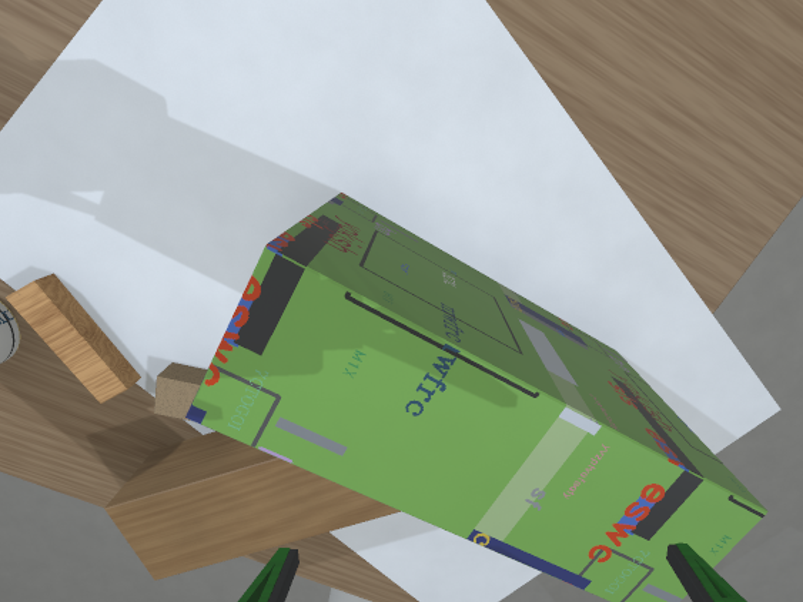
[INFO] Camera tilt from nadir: 17 deg
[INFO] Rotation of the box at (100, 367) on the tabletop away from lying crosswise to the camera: 61 deg
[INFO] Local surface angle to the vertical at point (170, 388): 89 deg
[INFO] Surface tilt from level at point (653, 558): 0 deg
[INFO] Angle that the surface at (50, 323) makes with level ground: 0 deg
